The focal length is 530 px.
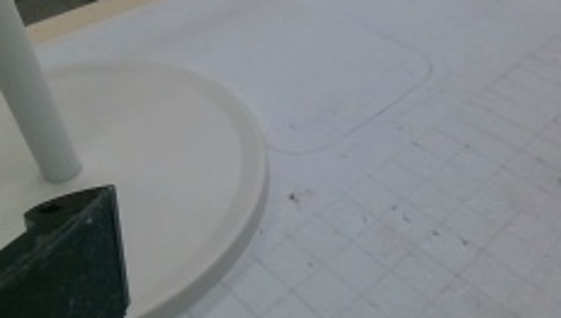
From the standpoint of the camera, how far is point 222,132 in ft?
0.971

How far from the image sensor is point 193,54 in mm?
380

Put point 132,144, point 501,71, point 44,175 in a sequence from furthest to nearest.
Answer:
1. point 501,71
2. point 132,144
3. point 44,175

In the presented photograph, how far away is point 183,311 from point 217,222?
0.143 ft

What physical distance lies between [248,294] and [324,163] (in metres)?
0.091

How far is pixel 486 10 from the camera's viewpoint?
414 millimetres

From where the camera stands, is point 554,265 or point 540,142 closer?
point 554,265

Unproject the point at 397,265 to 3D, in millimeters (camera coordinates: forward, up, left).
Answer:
(236, -49, -54)

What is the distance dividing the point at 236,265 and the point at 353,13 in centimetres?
25.4

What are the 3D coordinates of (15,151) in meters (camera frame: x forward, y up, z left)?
(0.288, 0.004, 0.139)

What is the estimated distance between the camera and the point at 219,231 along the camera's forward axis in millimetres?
242

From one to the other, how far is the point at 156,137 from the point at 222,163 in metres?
0.044

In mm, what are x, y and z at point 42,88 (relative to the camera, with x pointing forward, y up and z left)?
(243, 31, 105)

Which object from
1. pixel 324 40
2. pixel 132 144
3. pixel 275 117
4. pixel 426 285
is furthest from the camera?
pixel 324 40

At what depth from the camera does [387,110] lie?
322 mm

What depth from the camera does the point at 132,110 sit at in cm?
31.3

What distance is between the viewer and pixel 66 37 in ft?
1.324

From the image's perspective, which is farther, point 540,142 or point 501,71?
point 501,71

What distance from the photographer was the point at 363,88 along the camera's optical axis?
34.0 cm

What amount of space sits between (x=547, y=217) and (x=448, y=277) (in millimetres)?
68

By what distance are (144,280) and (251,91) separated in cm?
15.7

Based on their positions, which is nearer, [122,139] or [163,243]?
[163,243]

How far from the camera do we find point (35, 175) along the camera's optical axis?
0.274 meters
